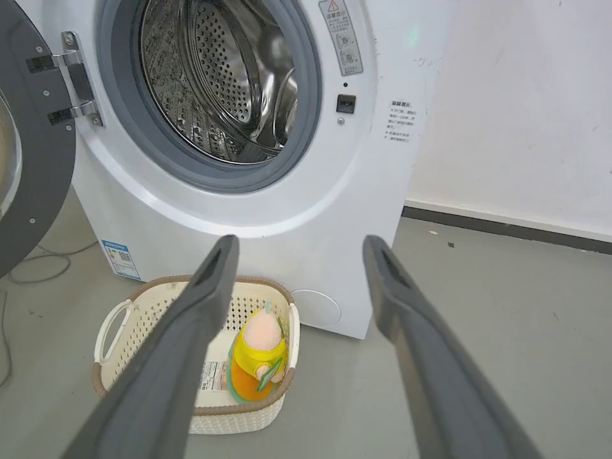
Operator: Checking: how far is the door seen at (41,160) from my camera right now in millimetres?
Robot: Approx. 443 mm.
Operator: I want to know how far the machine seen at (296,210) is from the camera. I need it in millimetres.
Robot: Approx. 506 mm.
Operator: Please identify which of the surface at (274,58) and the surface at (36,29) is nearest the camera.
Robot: The surface at (36,29).
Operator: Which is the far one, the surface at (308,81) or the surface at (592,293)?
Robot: The surface at (592,293).
